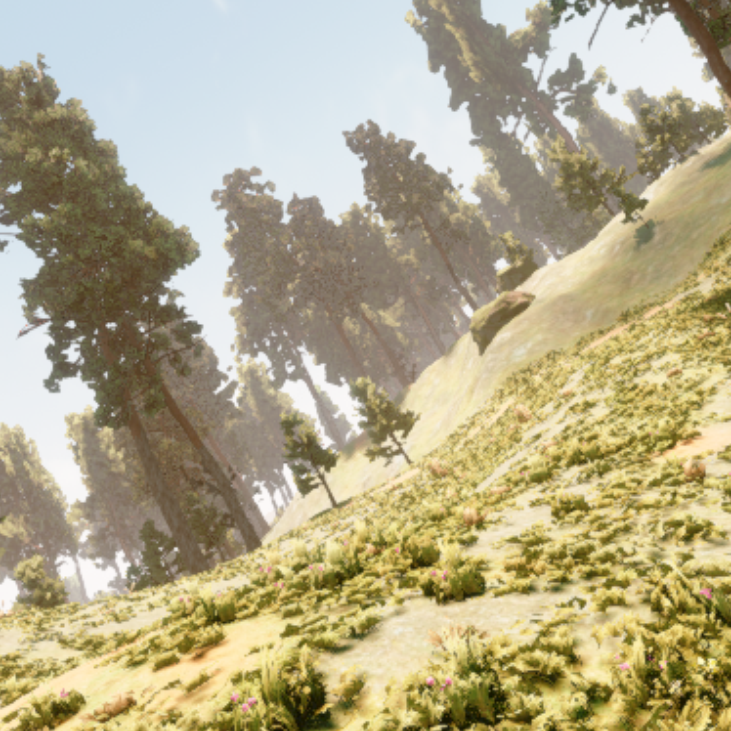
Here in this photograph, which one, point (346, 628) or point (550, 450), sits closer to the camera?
point (346, 628)

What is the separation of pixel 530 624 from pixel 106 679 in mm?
4389

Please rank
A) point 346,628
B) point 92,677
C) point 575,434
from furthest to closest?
point 575,434 → point 92,677 → point 346,628

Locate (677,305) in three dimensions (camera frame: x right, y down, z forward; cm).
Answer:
(1225, -244, 2492)

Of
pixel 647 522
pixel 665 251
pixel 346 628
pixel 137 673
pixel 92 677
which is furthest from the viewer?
pixel 665 251

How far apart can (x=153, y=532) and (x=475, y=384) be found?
25.1 m

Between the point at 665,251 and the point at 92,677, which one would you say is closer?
the point at 92,677

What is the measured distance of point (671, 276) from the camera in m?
36.0

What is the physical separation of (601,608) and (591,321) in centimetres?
3524

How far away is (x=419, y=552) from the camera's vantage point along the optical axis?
7876 millimetres

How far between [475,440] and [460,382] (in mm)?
32214

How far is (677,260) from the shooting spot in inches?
1441

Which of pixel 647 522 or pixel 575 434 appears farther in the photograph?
pixel 575 434

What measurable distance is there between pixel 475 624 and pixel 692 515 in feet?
12.4

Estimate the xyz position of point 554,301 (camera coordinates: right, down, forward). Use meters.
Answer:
(13.25, -4.64, 44.36)

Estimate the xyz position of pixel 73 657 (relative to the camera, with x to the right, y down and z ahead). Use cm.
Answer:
(-748, 738, 1625)

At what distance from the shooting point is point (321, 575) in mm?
7903

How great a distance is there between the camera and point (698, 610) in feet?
18.0

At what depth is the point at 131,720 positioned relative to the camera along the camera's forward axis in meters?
5.62

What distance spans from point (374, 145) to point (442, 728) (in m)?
79.5

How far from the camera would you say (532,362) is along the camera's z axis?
3790 cm

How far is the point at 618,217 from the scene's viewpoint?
179ft

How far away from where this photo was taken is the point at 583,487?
1074 centimetres
